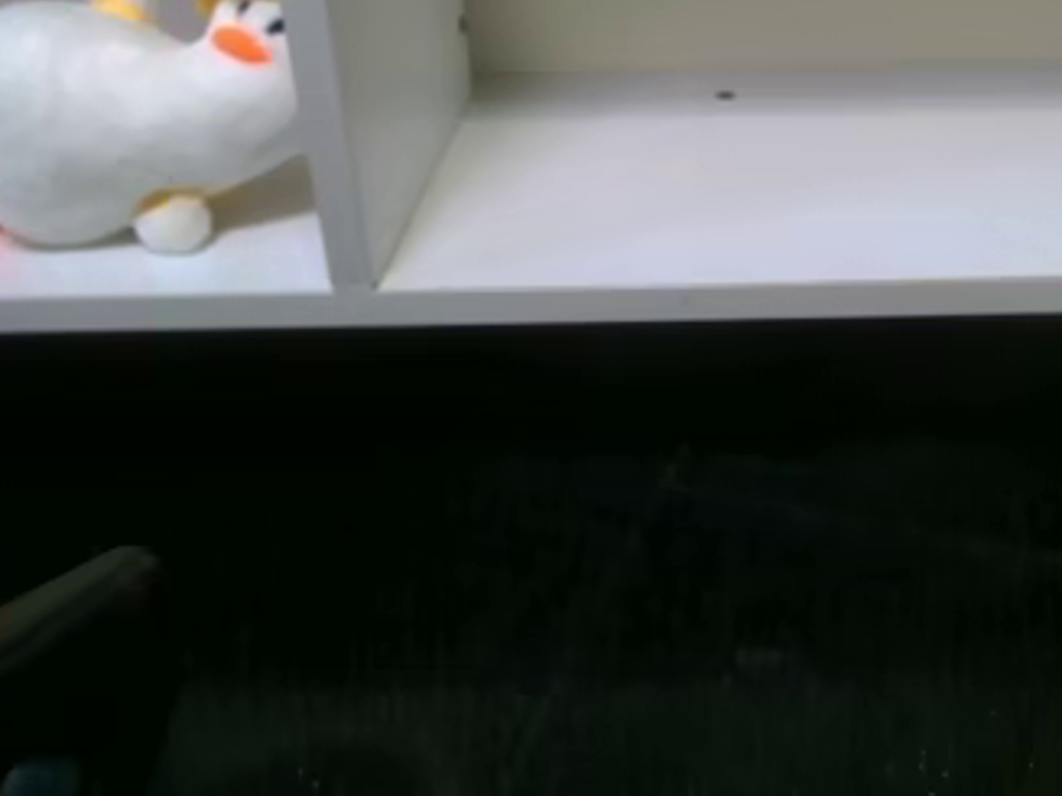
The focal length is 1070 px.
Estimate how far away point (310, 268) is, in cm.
32.6
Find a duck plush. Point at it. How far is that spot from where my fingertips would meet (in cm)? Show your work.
Where the fingertips would meet: at (686, 577), depth ≈ 9.9 cm
Duck plush: at (115, 121), depth ≈ 31.1 cm
Ahead = object depth − fingertip depth = 31.1 − 9.9 = 21.2 cm
Right of the fingertips ≈ -16.7 cm
Down from the fingertips ≈ -6.8 cm
Distance = √(ahead² + right² + down²) = √(21.2² + (-16.7)² + (-6.8)²) = 27.8 cm
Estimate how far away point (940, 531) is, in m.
0.351
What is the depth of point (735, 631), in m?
0.317
